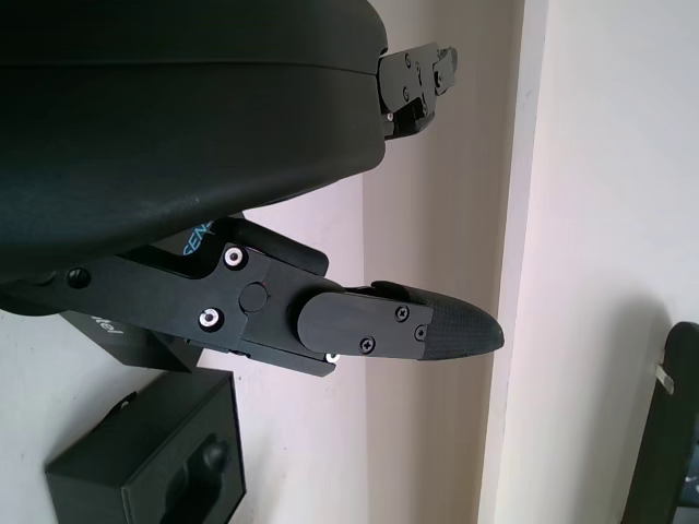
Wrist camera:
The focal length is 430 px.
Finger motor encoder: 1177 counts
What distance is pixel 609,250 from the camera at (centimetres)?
Roughly 41.7 cm.
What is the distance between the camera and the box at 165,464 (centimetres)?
It's 12.6 cm away.
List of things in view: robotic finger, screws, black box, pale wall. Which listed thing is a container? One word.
Box
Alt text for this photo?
A black robotic hand with jointed fingers reaches over a pale surface.
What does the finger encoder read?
1177 counts
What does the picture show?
A wrist camera view shows a dark mechanical hand above a white surface, with black boxes at lower left and a dark object at the right edge.
